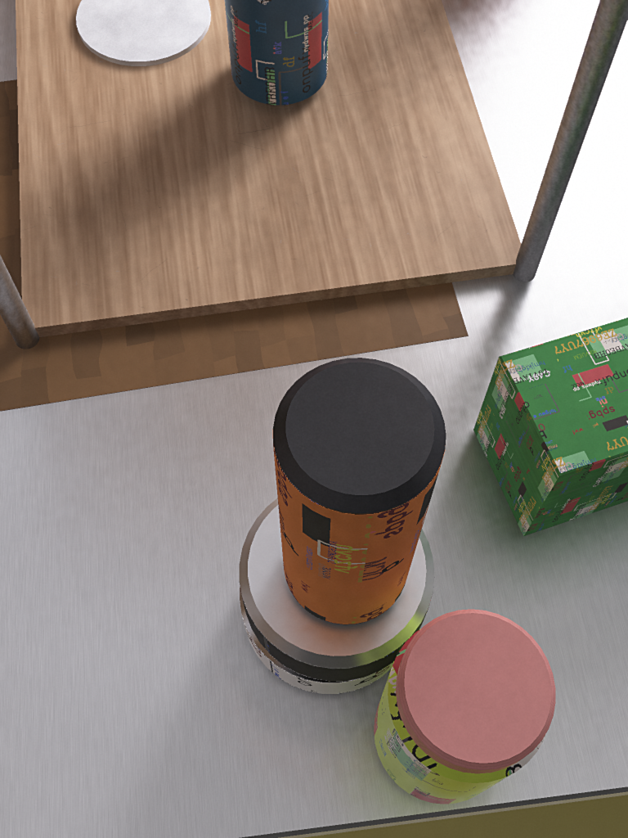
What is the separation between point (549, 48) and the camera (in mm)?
642

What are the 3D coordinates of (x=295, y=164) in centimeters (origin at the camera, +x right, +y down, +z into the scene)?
(-1.2, -16.0, 58.0)

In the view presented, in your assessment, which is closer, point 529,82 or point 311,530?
point 311,530

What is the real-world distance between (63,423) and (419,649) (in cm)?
25.8

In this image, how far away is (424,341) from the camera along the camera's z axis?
0.533 metres

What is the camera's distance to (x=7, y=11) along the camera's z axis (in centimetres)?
65.8

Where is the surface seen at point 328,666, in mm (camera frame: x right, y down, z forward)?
(6, 102, 383)

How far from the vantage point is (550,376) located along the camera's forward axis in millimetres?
432

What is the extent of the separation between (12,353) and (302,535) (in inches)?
11.34

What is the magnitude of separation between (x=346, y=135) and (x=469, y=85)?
102 millimetres

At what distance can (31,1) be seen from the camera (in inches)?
25.51

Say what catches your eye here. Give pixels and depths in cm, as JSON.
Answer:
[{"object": "jar", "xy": [464, 706], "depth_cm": 33.0}]

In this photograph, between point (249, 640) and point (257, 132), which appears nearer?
point (249, 640)

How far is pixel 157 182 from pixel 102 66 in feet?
0.358

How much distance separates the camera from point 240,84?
23.42 inches

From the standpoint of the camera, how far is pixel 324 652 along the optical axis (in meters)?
0.382

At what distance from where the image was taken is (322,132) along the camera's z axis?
59.2 cm
